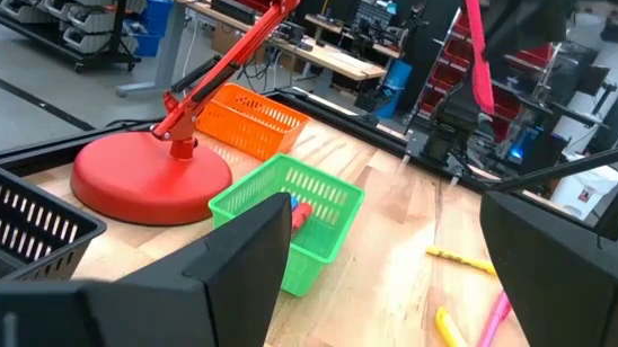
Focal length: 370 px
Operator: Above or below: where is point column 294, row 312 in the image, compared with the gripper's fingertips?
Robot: below
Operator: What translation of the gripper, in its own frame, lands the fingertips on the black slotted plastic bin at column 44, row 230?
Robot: left 22.6cm; down 8.3cm; forward 11.7cm
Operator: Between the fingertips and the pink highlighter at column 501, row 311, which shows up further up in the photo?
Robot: the fingertips
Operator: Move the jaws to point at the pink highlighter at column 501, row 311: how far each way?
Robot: right 15.0cm; down 25.5cm
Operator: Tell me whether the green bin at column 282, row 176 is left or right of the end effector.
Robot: left
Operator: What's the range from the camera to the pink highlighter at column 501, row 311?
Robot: about 40.4cm
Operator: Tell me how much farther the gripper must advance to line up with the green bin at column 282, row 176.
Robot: about 30.2cm
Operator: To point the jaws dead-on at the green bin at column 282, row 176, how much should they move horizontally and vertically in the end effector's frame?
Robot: left 10.0cm; down 12.6cm
